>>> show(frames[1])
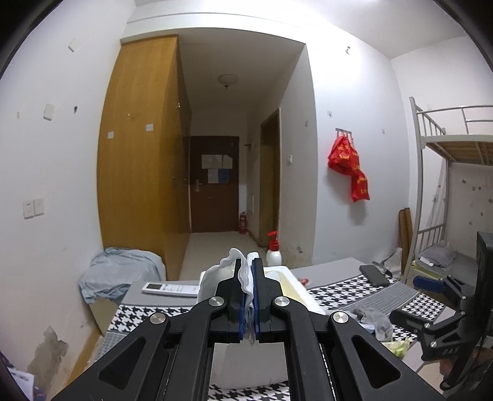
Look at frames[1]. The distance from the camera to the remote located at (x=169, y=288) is 52.6 cm.
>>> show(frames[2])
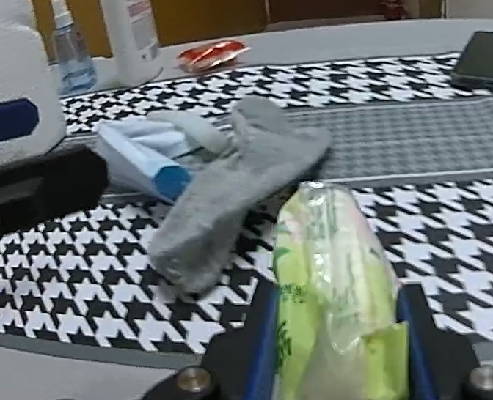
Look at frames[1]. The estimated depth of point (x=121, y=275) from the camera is 99.1 cm.
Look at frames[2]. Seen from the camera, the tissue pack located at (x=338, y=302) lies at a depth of 10.5 cm.
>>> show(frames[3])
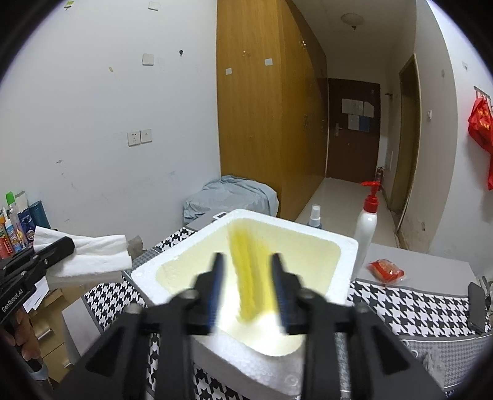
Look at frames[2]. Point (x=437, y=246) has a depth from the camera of 20.5 cm.
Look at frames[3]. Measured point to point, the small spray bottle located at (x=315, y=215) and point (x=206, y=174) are 131.1 cm apart.
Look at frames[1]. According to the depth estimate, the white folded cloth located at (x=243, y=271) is 9.6 cm from the camera.
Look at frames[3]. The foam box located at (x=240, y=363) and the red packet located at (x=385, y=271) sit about 37.2 cm from each other.
